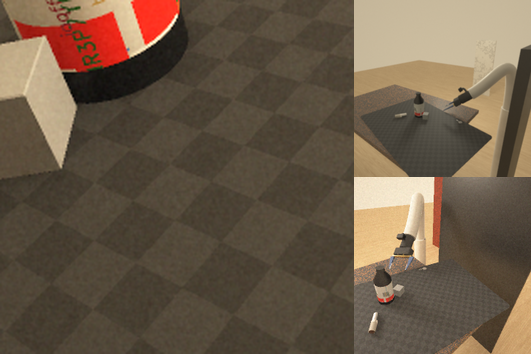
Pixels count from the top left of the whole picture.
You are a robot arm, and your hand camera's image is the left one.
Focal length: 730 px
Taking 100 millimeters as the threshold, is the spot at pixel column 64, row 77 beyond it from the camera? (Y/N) Y.
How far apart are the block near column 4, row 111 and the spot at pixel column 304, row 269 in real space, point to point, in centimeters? 10.7
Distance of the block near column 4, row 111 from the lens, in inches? 9.2
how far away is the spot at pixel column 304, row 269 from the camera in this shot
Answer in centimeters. 19.5
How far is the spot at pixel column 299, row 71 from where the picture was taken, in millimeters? 257
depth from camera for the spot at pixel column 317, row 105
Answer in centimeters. 24.1
